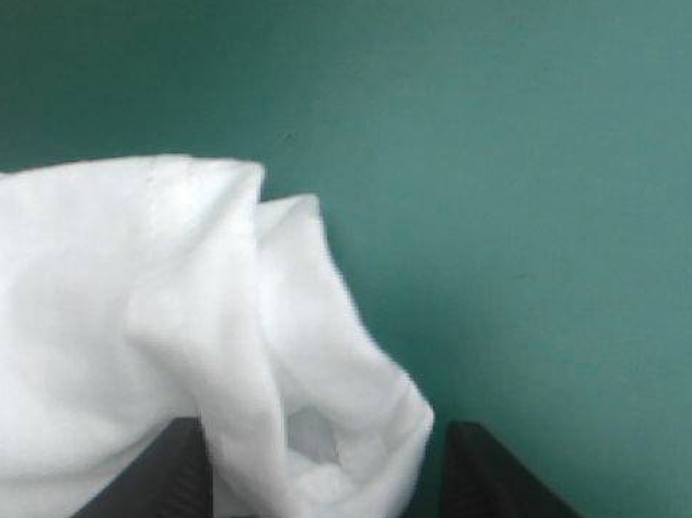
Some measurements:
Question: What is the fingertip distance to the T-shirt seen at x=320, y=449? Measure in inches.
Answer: ~0.3 in

